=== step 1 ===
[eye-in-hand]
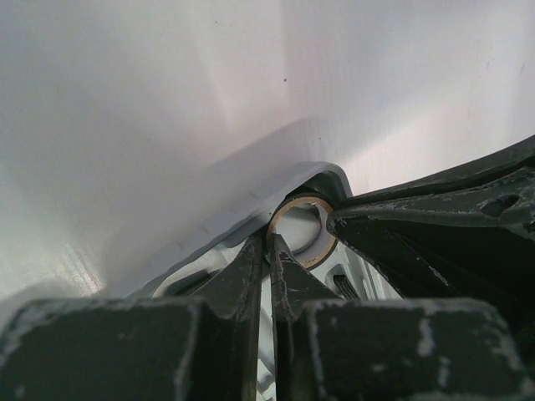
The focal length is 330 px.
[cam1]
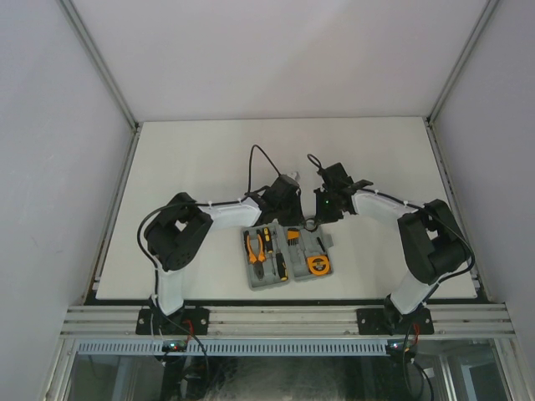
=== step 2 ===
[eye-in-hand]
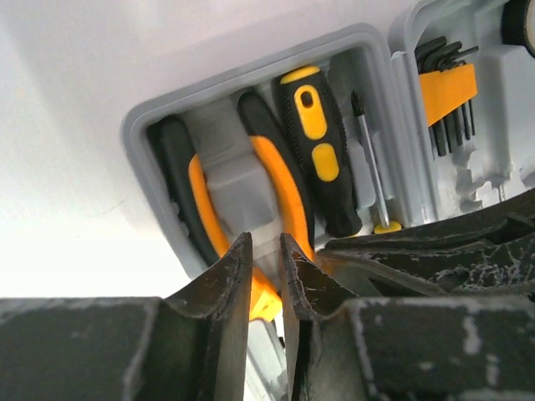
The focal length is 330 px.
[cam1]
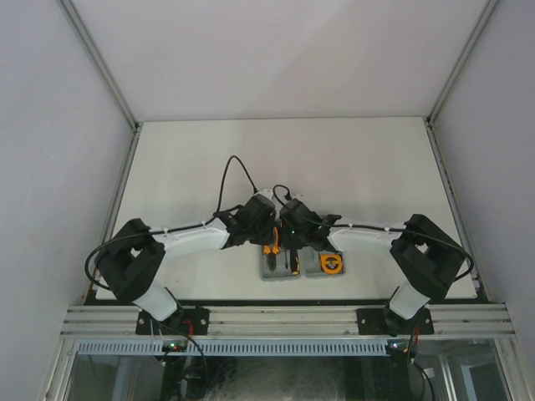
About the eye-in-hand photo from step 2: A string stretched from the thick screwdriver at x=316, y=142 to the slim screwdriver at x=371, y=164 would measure 3.8 cm.
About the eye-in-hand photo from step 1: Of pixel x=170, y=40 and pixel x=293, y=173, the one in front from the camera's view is pixel x=170, y=40.
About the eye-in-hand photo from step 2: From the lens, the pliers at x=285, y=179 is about 14.7 cm away.
